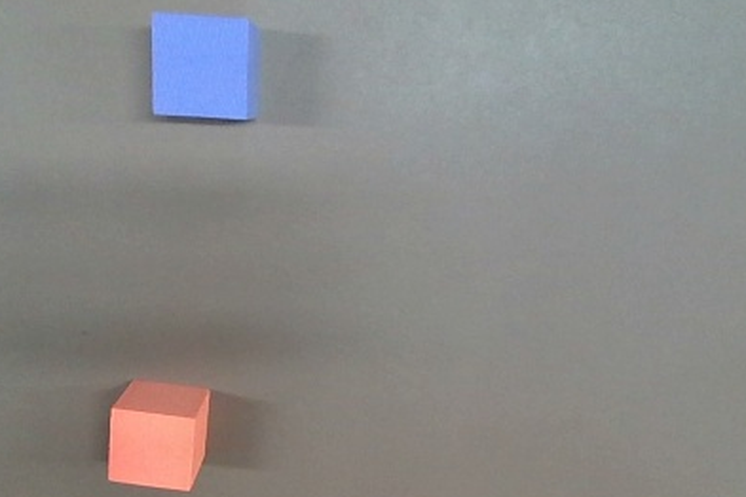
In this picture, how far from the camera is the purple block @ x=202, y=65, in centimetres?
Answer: Approximately 45.1 centimetres
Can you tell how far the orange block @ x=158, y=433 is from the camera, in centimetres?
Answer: Approximately 52.9 centimetres
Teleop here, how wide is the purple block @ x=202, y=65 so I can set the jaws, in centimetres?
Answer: Approximately 6.5 centimetres
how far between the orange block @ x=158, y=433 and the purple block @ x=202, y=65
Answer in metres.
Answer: Approximately 0.253 metres
